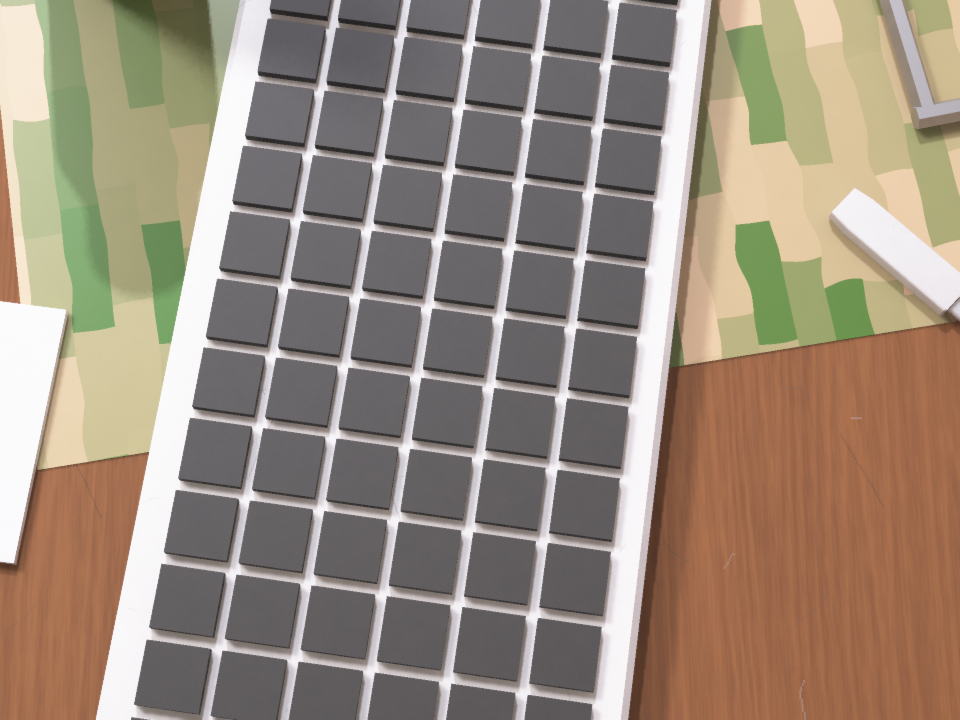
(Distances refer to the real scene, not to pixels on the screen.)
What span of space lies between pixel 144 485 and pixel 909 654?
201mm

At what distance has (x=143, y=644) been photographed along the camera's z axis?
1.395 ft

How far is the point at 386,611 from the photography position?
0.425 meters

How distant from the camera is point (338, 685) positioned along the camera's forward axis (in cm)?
42.0

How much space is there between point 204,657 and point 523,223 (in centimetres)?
13.9

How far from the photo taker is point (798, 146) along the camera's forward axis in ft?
1.573

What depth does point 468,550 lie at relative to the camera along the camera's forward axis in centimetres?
43.3

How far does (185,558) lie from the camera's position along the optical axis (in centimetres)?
43.1

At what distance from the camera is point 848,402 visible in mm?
460

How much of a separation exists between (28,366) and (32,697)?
8.7cm

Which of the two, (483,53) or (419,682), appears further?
(483,53)

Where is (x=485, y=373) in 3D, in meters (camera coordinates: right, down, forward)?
(0.001, 0.004, 0.446)

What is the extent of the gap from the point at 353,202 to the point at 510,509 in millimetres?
92

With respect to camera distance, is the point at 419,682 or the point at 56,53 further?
the point at 56,53

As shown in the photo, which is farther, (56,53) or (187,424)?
(56,53)

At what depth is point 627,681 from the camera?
425 millimetres

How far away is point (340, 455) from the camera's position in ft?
1.431

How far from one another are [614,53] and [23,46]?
0.167m

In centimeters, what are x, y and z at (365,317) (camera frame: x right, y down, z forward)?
(-3.0, -1.1, 44.6)

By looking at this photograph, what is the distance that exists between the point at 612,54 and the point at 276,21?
92mm

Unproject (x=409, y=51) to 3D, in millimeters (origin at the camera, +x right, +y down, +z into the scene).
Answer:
(-19, -84, 467)
